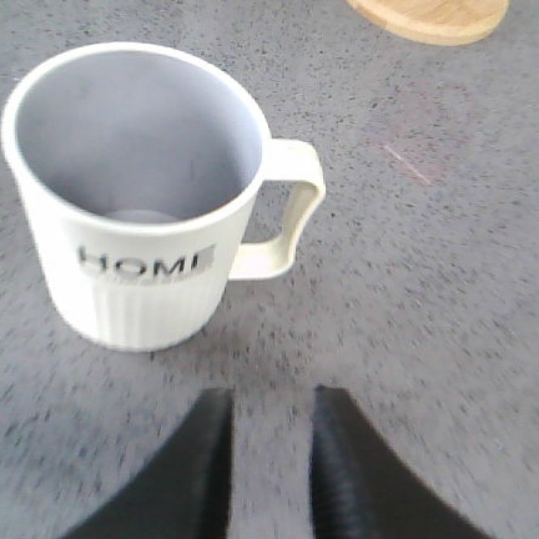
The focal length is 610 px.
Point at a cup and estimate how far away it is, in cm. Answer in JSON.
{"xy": [141, 152], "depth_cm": 26.1}
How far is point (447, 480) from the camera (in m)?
0.266
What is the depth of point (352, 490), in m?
0.079
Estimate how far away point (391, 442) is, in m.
0.269
